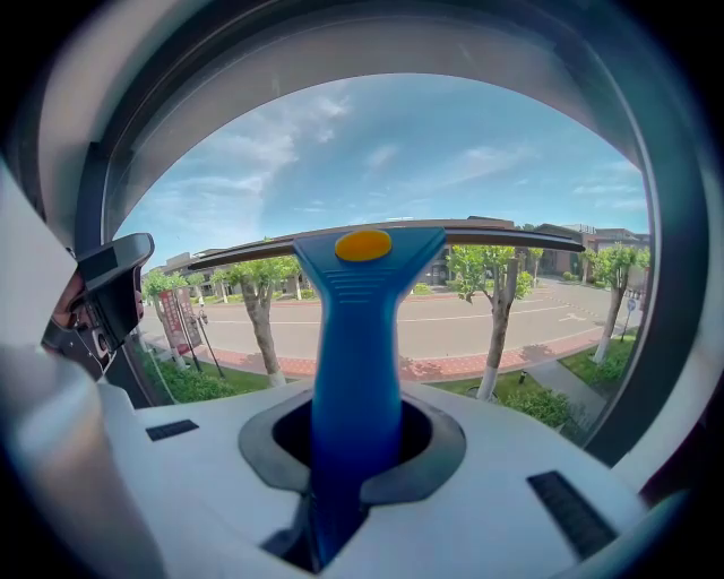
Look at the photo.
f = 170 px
Work out how far the spot at pixel (499, 310) is from the camera's viewpoint. A rough figure will do. -> About 3.2 m.
In this picture, how far from the camera is the spot at pixel (493, 360)? A rough figure will do. -> Approximately 3.4 m.
